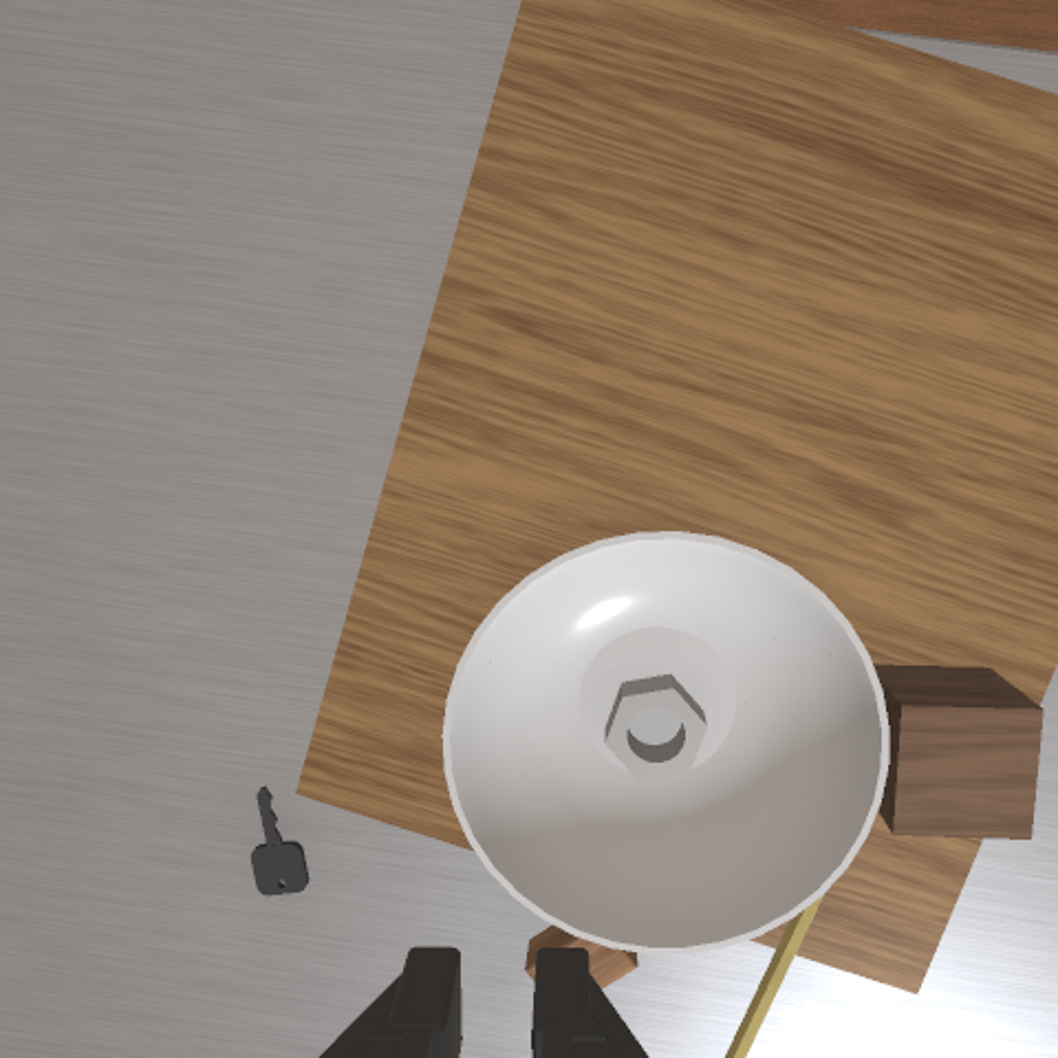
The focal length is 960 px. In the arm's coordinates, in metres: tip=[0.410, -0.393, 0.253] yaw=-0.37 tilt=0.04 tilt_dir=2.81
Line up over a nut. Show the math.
Nut: at (664, 752)
Going straight down, the gripper lands at: (575, 578)
Gap right in the picture ≈ 0.039 m
Gap up in the picture ≈ -0.080 m
Picture right, in the arm's axes = (cos(yaw), sin(yaw)) = (cos(-0.37), sin(-0.37)) = (0.932, -0.362)
Picture up, in the arm's axes = (-sin(yaw), cos(yaw)) = (0.362, 0.932)
Move = gap right × picture right + gap up × picture up = 0.039 × (0.932, -0.362) + (-0.080) × (0.362, 0.932) = (0.007, -0.089) m
Target = tip + move = (0.410, -0.393) + (0.007, -0.089) = (0.417, -0.482) m
Distance to move = √(0.007² + (-0.089)²) = 0.089 m
Lined up already (within 0.02 m)? 0.089 ≥ 0.02, so no
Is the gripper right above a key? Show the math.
Key: at (276, 856)
Going straight down, the gripper lands at: (575, 578)
Gap right in the picture ≈ -0.142 m
Gap up in the picture ≈ -0.141 m
Picture right, in the arm's axes = (cos(yaw), sin(yaw)) = (cos(-0.37), sin(-0.37)) = (0.932, -0.362)
Picture up, in the arm's axes = (-sin(yaw), cos(yaw)) = (0.362, 0.932)
Move = gap right × picture right + gap up × picture up = -0.142 × (0.932, -0.362) + (-0.141) × (0.362, 0.932) = (-0.183, -0.080) m
Target = tip + move = (0.410, -0.393) + (-0.183, -0.080) = (0.227, -0.473) m
Distance to move = √((-0.183)² + (-0.080)²) = 0.200 m
Lined up (within 0.02 m)? 0.200 ≥ 0.02, so no
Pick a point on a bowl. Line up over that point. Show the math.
Bowl: at (750, 774)
Going straight down, the gripper lands at: (575, 578)
Gap right in the picture ≈ 0.078 m
Gap up in the picture ≈ -0.092 m
Picture right, in the arm's axes = (cos(yaw), sin(yaw)) = (cos(-0.37), sin(-0.37)) = (0.932, -0.362)
Picture up, in the arm's axes = (-sin(yaw), cos(yaw)) = (0.362, 0.932)
Move = gap right × picture right + gap up × picture up = 0.078 × (0.932, -0.362) + (-0.092) × (0.362, 0.932) = (0.039, -0.114) m
Target = tip + move = (0.410, -0.393) + (0.039, -0.114) = (0.449, -0.507) m
Distance to move = √(0.039² + (-0.114)²) = 0.120 m
Lined up already (within 0.02 m)? 0.120 ≥ 0.02, so no
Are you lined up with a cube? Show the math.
Cube: at (959, 752)
Going straight down, the gripper lands at: (575, 578)
Gap right in the picture ≈ 0.151 m
Gap up in the picture ≈ -0.063 m
Picture right, in the arm's axes = (cos(yaw), sin(yaw)) = (cos(-0.37), sin(-0.37)) = (0.932, -0.362)
Picture up, in the arm's axes = (-sin(yaw), cos(yaw)) = (0.362, 0.932)
Move = gap right × picture right + gap up × picture up = 0.151 × (0.932, -0.362) + (-0.063) × (0.362, 0.932) = (0.118, -0.113) m
Target = tip + move = (0.410, -0.393) + (0.118, -0.113) = (0.528, -0.506) m
Distance to move = √(0.118² + (-0.113)²) = 0.163 m
Lined up (within 0.02 m)? 0.163 ≥ 0.02, so no
